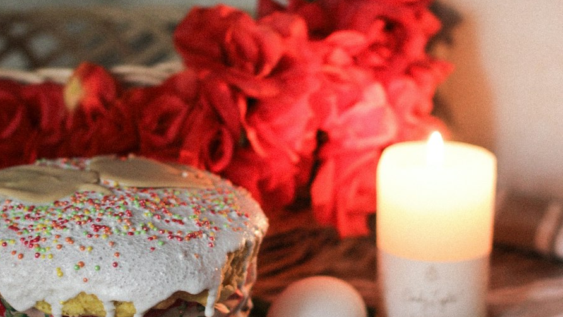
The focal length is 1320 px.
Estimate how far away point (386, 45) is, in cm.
71.0
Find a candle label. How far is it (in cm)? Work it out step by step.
Location: (433, 293)
Edges: (380, 289), (486, 299)
Size in the image = sqrt((486 - 380)^2 + (299 - 289)^2) = 106 px
Real size: about 5.0 cm
Depth = focal length * real size / size in the image = 1320 * 5.0 / 106 = 62.3 cm
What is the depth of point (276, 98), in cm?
62.9
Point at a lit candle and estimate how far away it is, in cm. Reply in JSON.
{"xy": [434, 242], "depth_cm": 61.5}
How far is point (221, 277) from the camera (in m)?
0.54
